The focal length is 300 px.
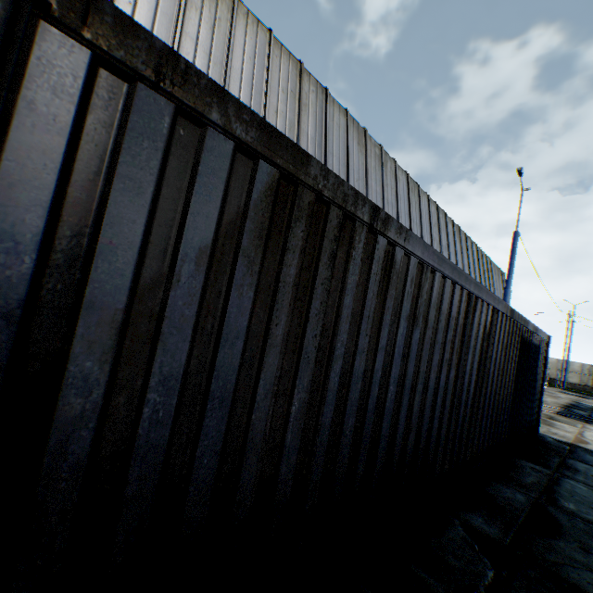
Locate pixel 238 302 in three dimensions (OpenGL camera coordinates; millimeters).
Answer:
(-302, -31, -1546)

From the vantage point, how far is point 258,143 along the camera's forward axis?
5.04 feet

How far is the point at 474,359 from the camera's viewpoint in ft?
14.2

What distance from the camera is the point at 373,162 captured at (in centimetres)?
1426

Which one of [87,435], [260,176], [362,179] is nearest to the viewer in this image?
[87,435]

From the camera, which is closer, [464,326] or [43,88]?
[43,88]

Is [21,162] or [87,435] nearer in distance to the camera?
[21,162]

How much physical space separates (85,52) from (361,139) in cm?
1470

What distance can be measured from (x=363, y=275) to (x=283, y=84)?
35.2 feet

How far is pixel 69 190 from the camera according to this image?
1.06 meters

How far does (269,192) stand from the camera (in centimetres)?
162

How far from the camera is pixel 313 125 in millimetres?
11156

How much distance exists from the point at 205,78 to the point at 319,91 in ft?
41.8

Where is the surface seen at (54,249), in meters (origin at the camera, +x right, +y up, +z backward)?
(-0.85, 0.16, -1.04)

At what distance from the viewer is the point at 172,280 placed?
1310 millimetres

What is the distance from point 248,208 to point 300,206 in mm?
376

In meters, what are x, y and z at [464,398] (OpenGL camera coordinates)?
(2.35, -1.43, -4.15)

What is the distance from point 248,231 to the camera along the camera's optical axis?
155cm

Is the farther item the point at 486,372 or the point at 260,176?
the point at 486,372

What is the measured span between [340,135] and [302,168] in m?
12.4

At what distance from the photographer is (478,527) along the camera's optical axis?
3559mm

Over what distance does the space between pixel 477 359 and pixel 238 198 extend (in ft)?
14.4

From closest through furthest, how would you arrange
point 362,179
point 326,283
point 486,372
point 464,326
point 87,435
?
point 87,435
point 326,283
point 464,326
point 486,372
point 362,179
